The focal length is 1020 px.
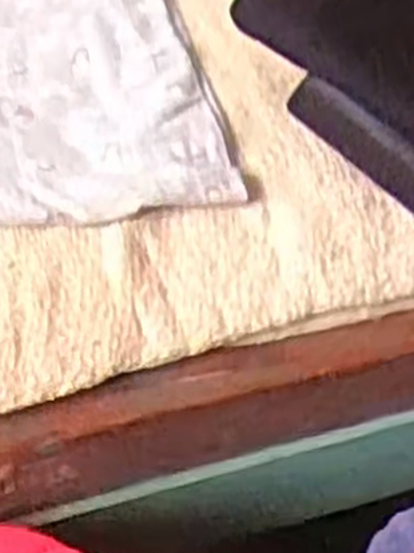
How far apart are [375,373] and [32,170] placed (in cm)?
19.9

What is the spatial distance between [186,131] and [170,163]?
0.03m

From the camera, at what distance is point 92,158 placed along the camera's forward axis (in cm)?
51.4

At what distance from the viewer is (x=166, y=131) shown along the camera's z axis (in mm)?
530

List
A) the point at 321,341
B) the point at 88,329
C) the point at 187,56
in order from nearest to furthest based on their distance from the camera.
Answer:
the point at 88,329 < the point at 321,341 < the point at 187,56

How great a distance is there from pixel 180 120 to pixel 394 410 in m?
0.19

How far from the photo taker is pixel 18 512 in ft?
1.58

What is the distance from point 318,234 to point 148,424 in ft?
0.43

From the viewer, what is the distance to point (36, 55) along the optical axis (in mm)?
565

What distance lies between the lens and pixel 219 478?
20.64 inches

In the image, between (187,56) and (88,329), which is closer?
(88,329)

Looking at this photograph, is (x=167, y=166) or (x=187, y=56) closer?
(x=167, y=166)

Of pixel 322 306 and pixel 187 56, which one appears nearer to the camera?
pixel 322 306

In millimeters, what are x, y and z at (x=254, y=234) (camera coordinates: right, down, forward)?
(23, -20, 509)

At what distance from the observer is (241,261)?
0.50 m

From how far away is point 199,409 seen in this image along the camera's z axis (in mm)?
486

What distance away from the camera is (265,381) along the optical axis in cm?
49.7

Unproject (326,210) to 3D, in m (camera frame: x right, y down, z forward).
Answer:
(0.061, -0.033, 0.529)

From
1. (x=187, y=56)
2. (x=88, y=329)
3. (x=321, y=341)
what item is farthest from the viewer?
(x=187, y=56)

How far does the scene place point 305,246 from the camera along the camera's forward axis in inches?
20.32

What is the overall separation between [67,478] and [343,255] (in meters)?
0.18

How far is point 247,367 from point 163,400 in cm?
4.7

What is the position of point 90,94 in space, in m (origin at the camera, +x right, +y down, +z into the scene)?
(-0.062, -0.096, 0.549)
